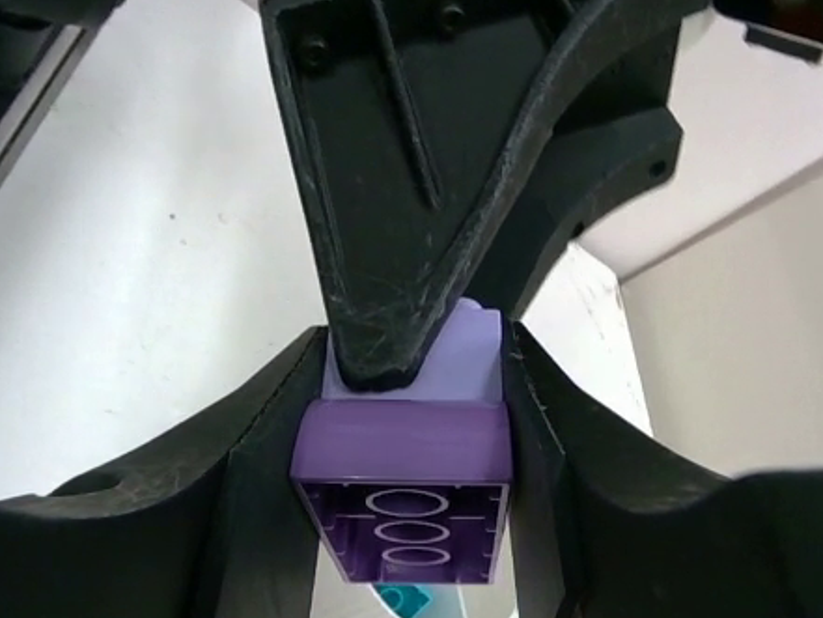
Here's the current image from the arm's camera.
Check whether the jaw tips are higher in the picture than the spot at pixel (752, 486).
yep
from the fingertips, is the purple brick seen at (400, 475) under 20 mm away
nope
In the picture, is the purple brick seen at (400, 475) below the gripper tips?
yep
